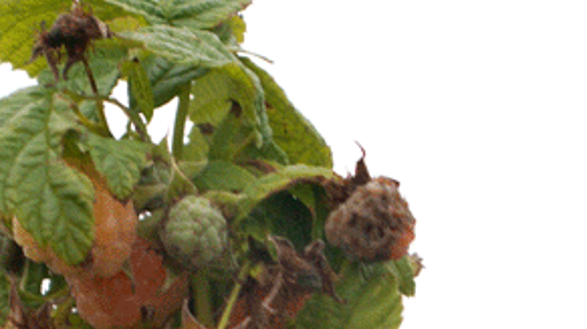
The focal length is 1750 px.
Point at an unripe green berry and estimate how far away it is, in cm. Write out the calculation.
Location: (196, 235)
Opposite edges: (184, 198), (206, 267)
Size in pixels = √((206 - 184)² + (267 - 198)²) = 72 px
Real size ≈ 1.1 cm
Depth = focal length · real size / size in pixels = 1750 · 1.1 / 72 = 26.7 cm
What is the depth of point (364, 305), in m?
0.29
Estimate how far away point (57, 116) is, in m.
0.27
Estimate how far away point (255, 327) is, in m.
0.28
